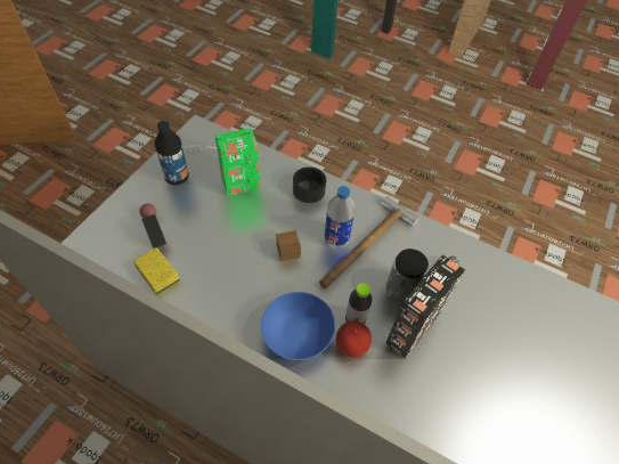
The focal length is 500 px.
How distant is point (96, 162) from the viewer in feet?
7.474

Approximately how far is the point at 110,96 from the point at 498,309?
2.146m

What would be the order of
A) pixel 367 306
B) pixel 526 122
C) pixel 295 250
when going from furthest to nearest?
pixel 526 122
pixel 295 250
pixel 367 306

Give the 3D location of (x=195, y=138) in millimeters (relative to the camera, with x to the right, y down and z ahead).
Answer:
(-347, -285, 1537)

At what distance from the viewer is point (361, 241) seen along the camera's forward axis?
1317 mm

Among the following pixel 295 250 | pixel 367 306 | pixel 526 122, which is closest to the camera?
pixel 367 306

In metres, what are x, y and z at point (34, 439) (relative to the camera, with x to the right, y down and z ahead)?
(-0.869, 0.657, 1.597)

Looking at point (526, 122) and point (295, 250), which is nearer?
point (295, 250)

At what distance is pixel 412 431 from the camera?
1.061m

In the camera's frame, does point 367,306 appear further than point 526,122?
No

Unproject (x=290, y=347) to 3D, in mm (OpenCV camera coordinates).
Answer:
(-45, 267, 1156)

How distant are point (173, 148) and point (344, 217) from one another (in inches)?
19.26

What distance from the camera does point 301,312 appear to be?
3.946 feet

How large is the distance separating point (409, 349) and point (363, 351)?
0.105 metres

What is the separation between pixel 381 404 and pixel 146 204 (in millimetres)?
778

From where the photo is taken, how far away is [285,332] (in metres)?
1.177

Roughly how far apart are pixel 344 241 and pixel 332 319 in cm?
23.6

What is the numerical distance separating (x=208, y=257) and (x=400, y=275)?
494 millimetres

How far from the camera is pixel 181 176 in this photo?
141.0 centimetres

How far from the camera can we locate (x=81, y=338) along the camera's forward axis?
55.45 inches

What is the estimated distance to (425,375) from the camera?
1.132 metres

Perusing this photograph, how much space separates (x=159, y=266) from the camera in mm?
1238
